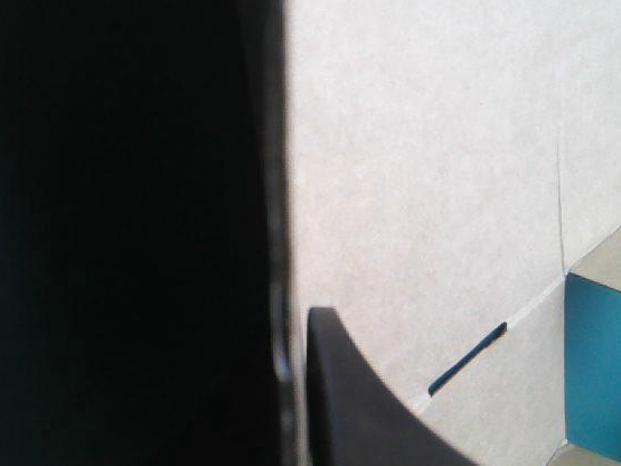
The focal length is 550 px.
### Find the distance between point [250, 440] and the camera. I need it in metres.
0.072 m.

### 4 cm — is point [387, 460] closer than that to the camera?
No.

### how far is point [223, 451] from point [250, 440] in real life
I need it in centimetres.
0.4 cm.

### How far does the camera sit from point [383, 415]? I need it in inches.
3.1 in.

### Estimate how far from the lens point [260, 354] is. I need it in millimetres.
98 mm.

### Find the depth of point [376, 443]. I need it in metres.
0.071 m.

